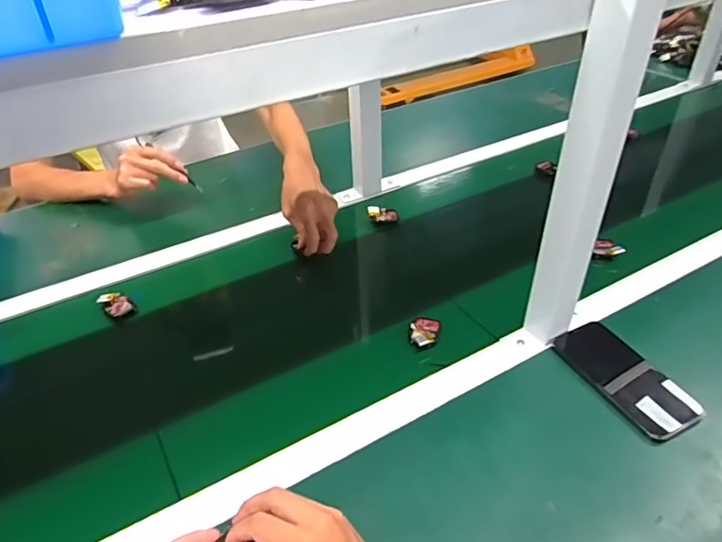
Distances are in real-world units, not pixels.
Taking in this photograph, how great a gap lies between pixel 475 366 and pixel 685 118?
3.353ft

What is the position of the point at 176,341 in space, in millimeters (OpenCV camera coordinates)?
(-374, 142, 1051)

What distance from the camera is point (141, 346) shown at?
989mm

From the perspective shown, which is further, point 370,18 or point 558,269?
point 558,269

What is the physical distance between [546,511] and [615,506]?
6.4 centimetres

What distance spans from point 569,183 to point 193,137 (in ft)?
2.75

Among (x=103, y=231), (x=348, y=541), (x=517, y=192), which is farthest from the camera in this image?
(x=517, y=192)

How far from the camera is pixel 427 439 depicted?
1.815 feet

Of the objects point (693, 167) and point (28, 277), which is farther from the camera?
point (693, 167)

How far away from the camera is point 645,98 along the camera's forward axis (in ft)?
4.42

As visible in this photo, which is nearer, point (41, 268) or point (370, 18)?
point (370, 18)

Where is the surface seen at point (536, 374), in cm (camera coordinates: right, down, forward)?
(20.3, 12.0, 61.1)

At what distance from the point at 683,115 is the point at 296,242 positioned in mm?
1033

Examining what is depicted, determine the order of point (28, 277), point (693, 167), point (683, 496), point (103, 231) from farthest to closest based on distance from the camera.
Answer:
1. point (693, 167)
2. point (103, 231)
3. point (28, 277)
4. point (683, 496)

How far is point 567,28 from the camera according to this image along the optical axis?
44.6 cm

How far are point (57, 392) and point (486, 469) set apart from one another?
0.68 metres

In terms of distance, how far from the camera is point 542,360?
624mm

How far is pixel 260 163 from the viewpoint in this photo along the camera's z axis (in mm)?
1127

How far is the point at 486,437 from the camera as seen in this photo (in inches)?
21.93

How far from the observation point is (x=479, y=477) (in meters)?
0.52

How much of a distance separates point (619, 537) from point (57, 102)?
0.55 m

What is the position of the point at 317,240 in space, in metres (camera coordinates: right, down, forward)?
(-0.065, -0.045, 0.774)

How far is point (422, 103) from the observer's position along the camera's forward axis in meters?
1.40
